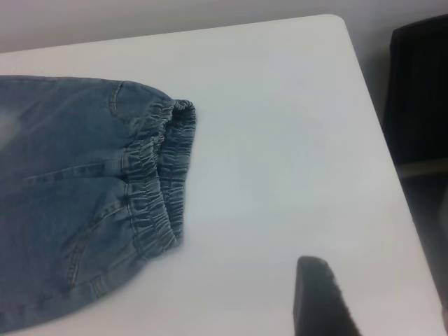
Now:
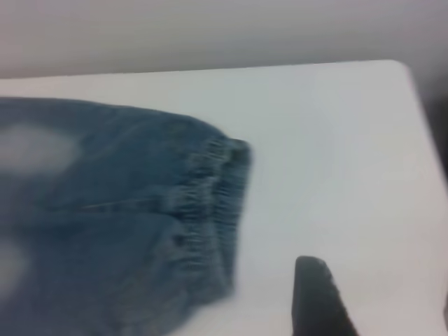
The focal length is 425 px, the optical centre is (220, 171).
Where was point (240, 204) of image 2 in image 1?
[185, 161]
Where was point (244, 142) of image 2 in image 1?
[187, 102]
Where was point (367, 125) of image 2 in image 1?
[304, 78]
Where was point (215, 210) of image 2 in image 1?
[160, 168]
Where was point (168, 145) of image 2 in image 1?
[110, 111]
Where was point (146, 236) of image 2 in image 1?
[91, 199]
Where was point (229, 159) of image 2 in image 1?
[172, 120]
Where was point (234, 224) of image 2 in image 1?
[179, 180]
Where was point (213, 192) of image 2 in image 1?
[157, 152]
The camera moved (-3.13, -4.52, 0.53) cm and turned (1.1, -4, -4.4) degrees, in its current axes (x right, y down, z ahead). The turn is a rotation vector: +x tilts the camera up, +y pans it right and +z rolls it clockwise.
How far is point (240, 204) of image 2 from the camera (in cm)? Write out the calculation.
Match in image 1: (185, 161)
Lens distortion: small
With the camera's turn undone = (185, 161) rotated by (-1.1, 4, 4.4) degrees = (215, 168)
Shift in y = 168 − 204 = -36 px
Pixels from centre = 168 − 171 = -3 px
Depth = (focal length × move down − pixels from centre × move ahead) ÷ shift = (425 × (-4.52) − (-3) × 0.53) ÷ (-36) = (-1921 − (-1.59)) ÷ (-36) = -1919.41 ÷ (-36) = 53.3 cm
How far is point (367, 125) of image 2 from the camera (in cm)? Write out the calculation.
Match in image 1: (304, 78)
Lens distortion: small
With the camera's turn undone = (304, 78) rotated by (-1.1, 4, 4.4) degrees = (342, 93)
Shift in y = 93 − 125 = -32 px
Pixels from centre = 93 − 171 = -78 px
Depth = (focal length × move down − pixels from centre × move ahead) ÷ shift = (425 × (-4.52) − (-78) × 0.53) ÷ (-32) = (-1921 − (-41.34)) ÷ (-32) = -1879.66 ÷ (-32) = 58.7 cm
